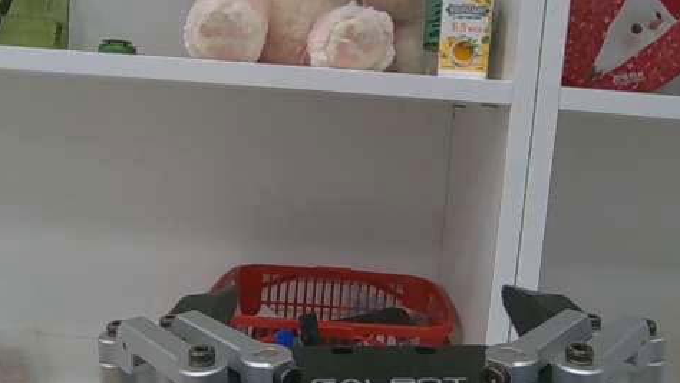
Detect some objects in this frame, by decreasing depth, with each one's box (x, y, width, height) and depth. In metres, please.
- red plastic basket: [214, 264, 244, 82]; 0.687 m
- green bottle cap: [98, 39, 38, 16]; 0.571 m

